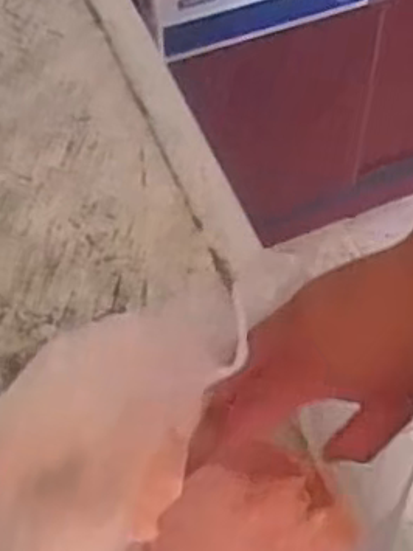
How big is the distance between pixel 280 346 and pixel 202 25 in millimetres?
793

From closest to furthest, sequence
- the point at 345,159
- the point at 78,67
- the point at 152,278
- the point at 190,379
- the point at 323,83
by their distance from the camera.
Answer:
the point at 190,379
the point at 152,278
the point at 78,67
the point at 323,83
the point at 345,159

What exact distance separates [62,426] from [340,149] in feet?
3.94

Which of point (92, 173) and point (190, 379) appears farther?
point (92, 173)

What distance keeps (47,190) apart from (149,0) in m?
0.51

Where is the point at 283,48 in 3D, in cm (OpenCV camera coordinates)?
(11.6, -34.1, 130.2)

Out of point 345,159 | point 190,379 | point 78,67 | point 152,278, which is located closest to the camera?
point 190,379

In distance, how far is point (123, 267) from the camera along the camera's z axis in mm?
638

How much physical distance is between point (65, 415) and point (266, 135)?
1127mm

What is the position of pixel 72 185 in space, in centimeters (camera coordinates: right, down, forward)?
(-10.2, -6.9, 68.4)

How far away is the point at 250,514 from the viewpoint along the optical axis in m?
0.46

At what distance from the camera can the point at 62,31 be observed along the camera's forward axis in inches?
30.19

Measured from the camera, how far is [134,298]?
62.3 centimetres

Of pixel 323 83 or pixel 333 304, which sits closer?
pixel 333 304

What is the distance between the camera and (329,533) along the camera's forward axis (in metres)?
0.44

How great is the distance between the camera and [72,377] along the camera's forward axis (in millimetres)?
467

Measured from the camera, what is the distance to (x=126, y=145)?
696 mm

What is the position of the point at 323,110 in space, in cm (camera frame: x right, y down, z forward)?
(20.0, -28.0, 147.1)

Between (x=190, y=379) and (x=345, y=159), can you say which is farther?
(x=345, y=159)

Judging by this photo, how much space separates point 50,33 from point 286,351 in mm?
437

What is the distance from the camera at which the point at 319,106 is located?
57.45 inches

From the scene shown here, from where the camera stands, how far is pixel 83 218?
0.66 metres

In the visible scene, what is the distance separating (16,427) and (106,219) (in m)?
0.23
